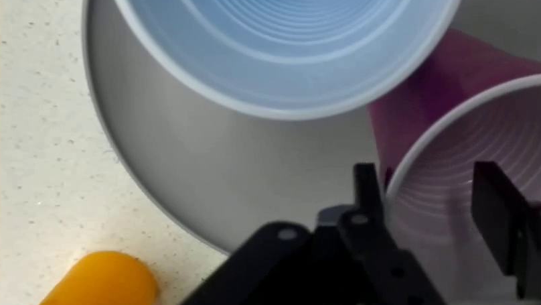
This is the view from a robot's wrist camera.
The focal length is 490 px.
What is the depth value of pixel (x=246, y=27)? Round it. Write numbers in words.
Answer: seventeen centimetres
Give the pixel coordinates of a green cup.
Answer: green cup not found
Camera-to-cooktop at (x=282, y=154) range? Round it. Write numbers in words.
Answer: not in this picture
